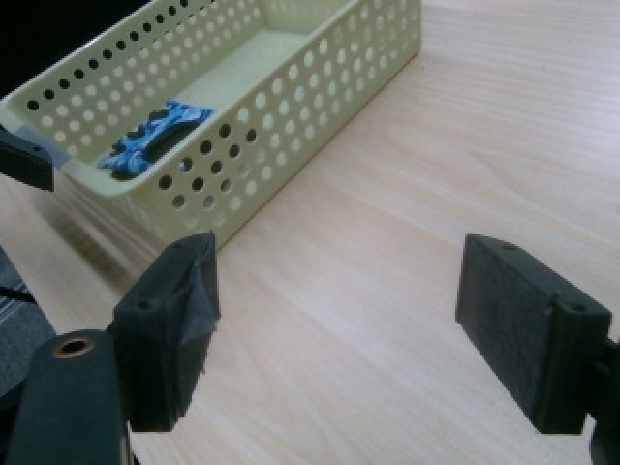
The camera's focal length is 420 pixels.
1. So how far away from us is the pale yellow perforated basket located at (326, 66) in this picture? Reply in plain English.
By my estimate, the pale yellow perforated basket located at (326, 66) is 0.283 meters from the camera.
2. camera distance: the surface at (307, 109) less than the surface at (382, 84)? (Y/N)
Y.
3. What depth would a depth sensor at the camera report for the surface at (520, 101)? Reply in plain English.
The camera depth at the surface at (520, 101) is 0.295 meters.
